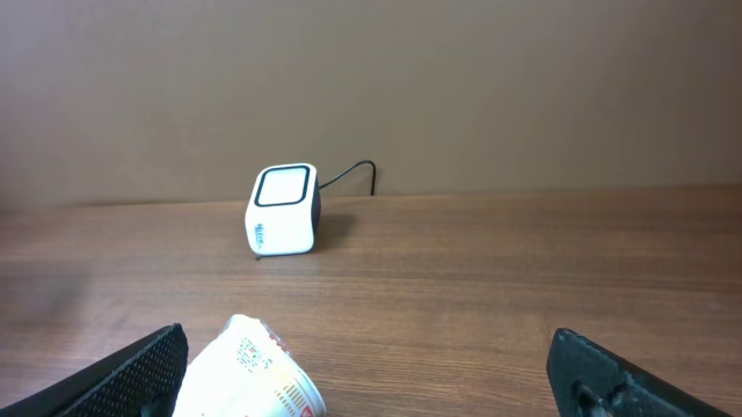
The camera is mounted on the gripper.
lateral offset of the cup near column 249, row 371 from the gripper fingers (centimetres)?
left: 7.3 cm
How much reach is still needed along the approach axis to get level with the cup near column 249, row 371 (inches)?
about 3.7 in
